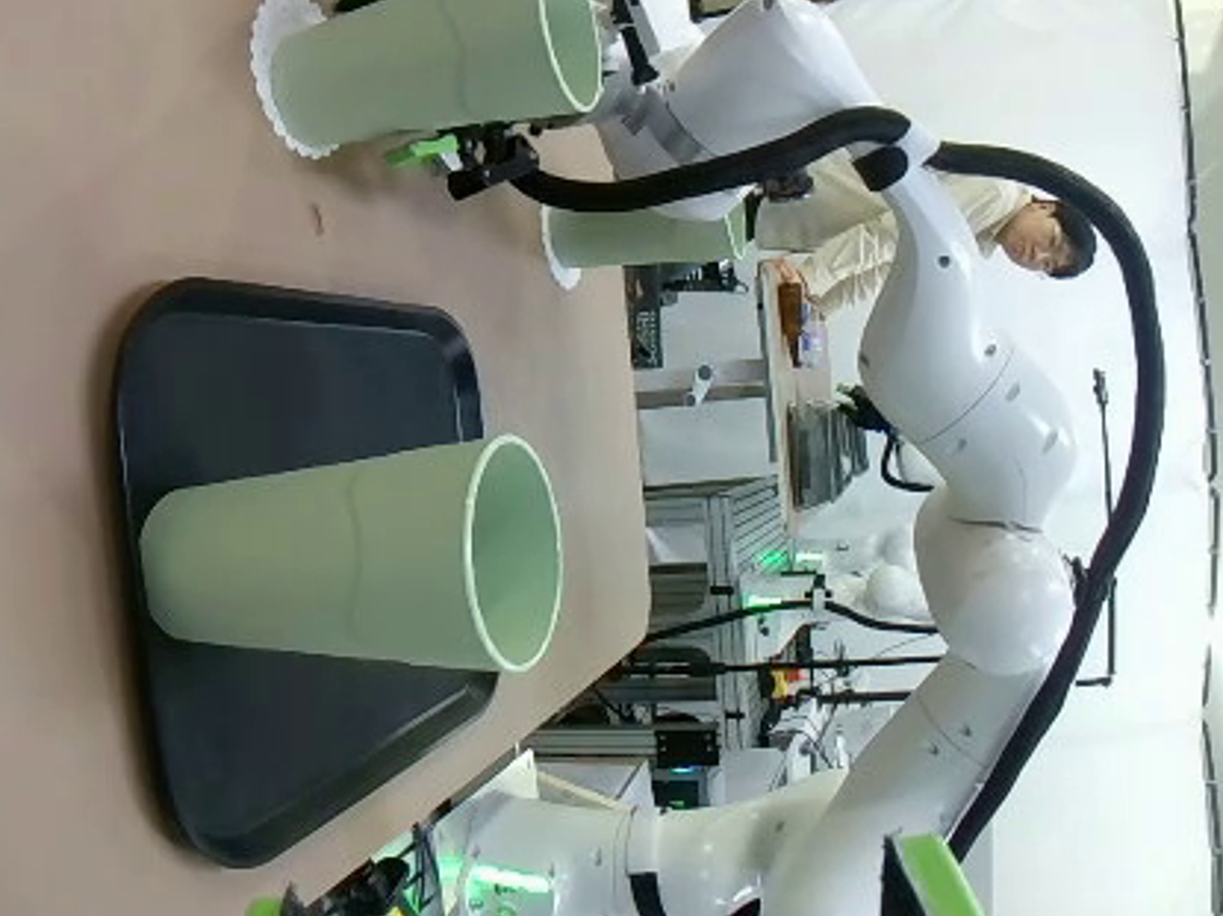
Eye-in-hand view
how long is the cup at pixel 422,555 actually, not in the image
No need to be exact. Write numbers in words.
Seventeen centimetres.
Estimate depth: the cup at pixel 422,555. No need to be exact. Write numbers in words.
Thirty-five centimetres.
Can you estimate how wide the cup at pixel 422,555 actually is? No need to be exact. Write numbers in words.
Seven centimetres.
What's the camera depth reading for the black tray? No need to be exact. Write numbers in words.
Forty-nine centimetres.
